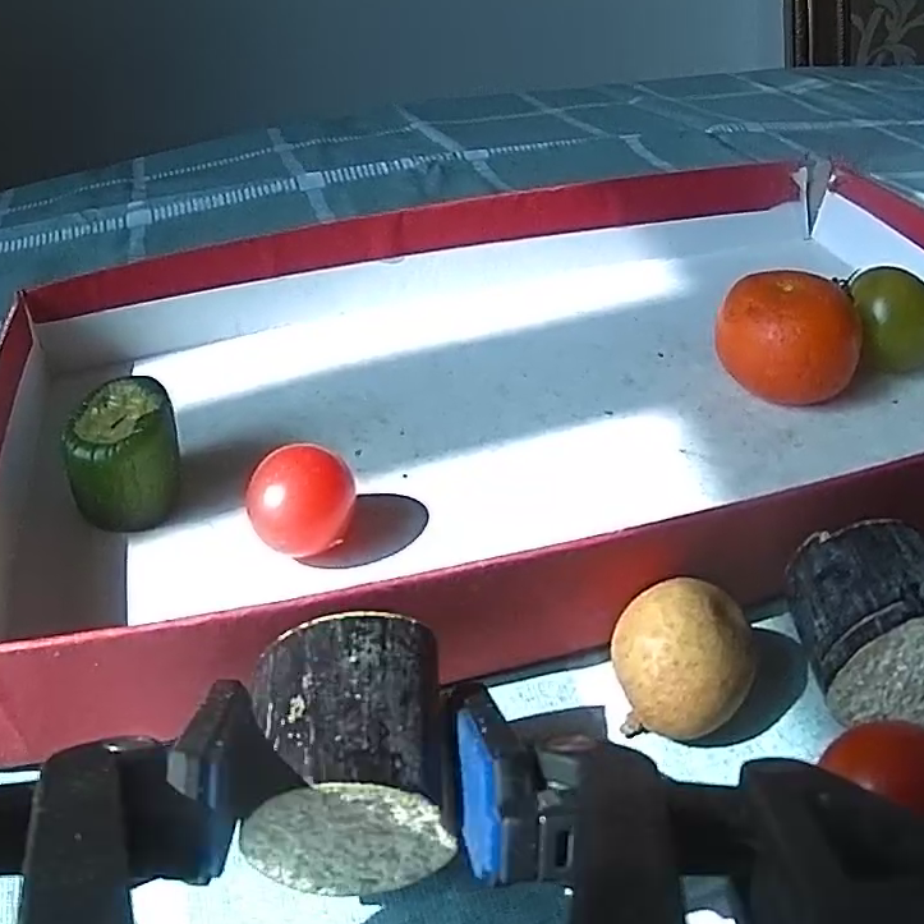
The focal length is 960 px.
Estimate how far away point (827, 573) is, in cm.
16.9
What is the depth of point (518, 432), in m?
0.267
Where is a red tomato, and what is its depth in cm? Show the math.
Pixel: (304, 493)
Endpoints: (284, 552), (316, 447)
Size in the image = √((316 - 284)² + (552 - 447)²) = 110 px
Actual size ≈ 2.6 cm
Depth = focal length · actual size / size in the image = 960 · 2.6 / 110 = 22.7 cm
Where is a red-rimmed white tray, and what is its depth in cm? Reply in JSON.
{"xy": [510, 366], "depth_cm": 29.9}
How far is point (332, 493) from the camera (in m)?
0.220
